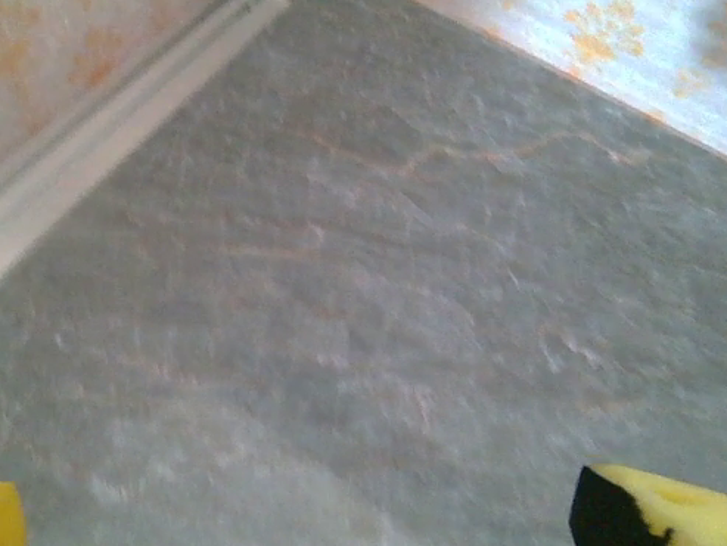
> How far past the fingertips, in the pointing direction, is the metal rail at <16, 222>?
9.6 in
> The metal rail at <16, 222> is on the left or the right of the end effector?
Left
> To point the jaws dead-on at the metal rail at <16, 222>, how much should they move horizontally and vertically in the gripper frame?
Left: 6.4 in, down: 1.7 in
